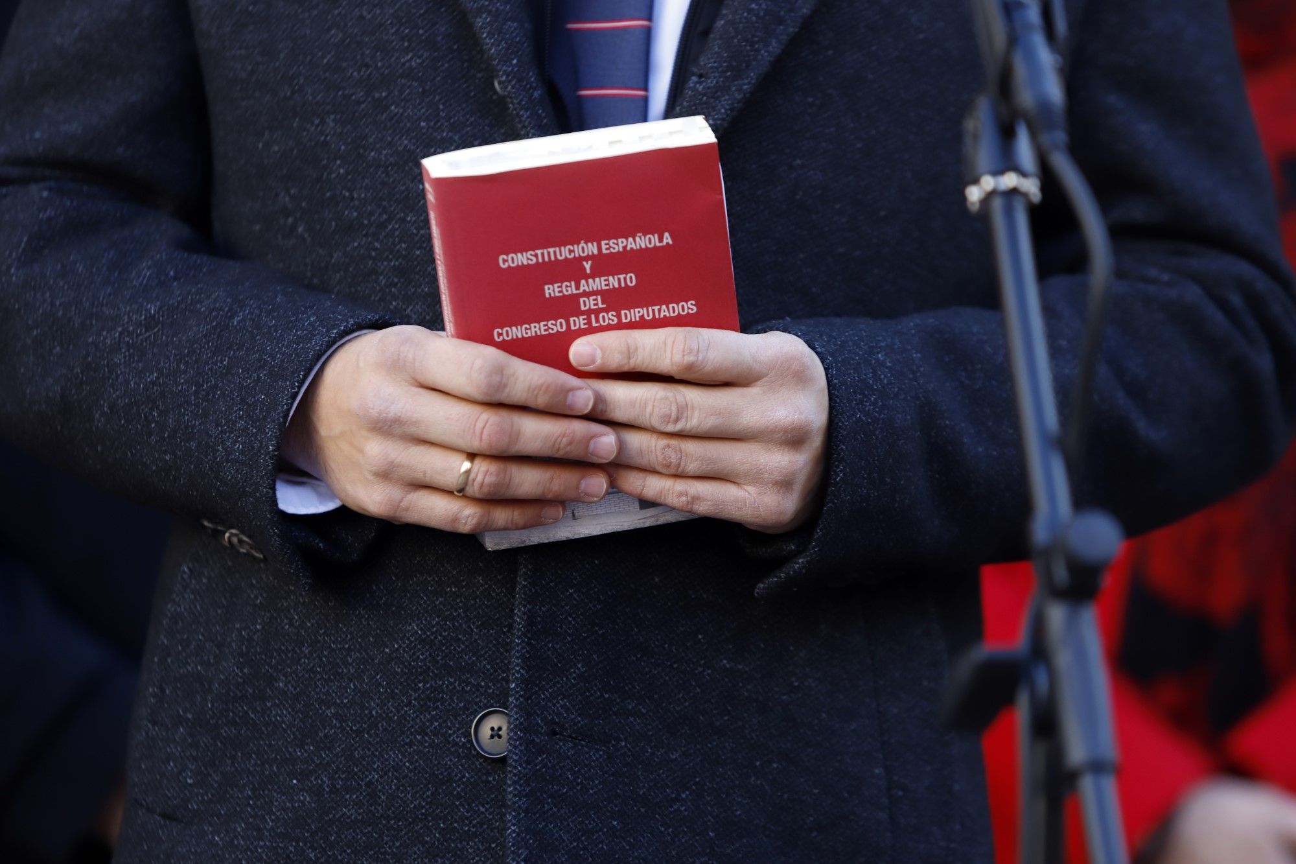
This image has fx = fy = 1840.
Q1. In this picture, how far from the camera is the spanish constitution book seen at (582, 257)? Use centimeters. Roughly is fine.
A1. approx. 73 centimetres

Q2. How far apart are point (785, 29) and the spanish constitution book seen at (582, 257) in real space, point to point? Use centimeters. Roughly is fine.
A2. approx. 17 centimetres

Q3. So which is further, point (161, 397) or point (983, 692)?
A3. point (161, 397)

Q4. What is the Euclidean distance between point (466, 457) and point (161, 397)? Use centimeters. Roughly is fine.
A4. approx. 16 centimetres

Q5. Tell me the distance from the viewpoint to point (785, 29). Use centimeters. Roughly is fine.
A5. approx. 83 centimetres

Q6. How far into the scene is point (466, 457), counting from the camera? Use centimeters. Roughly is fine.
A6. approx. 75 centimetres

